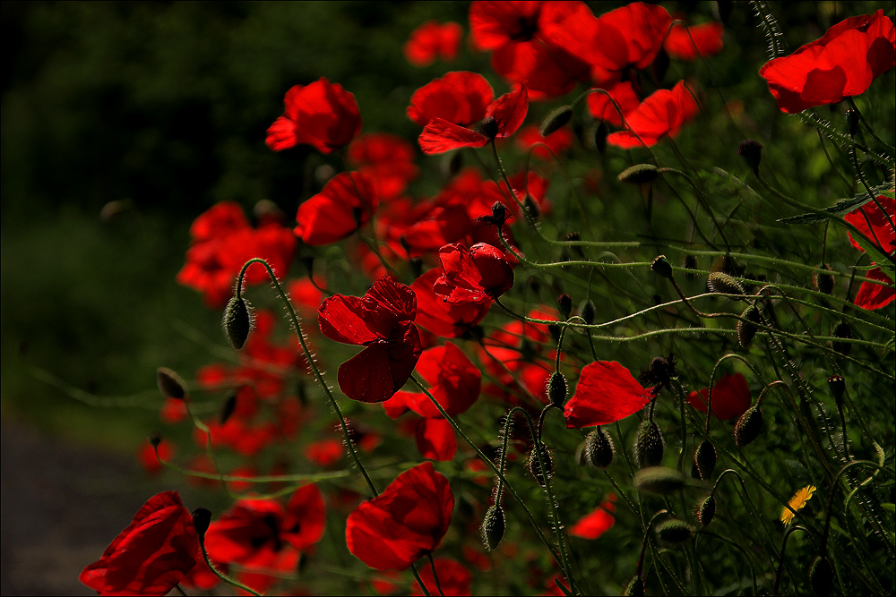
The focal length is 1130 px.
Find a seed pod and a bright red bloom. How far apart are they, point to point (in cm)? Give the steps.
Seed pod: pixel (237, 321), depth ~ 50.7 cm
Bright red bloom: pixel (378, 337), depth ~ 47.8 cm
Offset in the image plane ~ 6.5 cm
Depth offset = 50.7 - 47.8 = 2.9 cm
Straight-line distance = sqrt(offset in the image plane**2 + depth offset**2) = sqrt(6.5**2 + 2.9**2) = 7.1 cm
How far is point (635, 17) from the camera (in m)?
0.571
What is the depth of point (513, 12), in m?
0.639
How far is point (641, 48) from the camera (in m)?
0.584
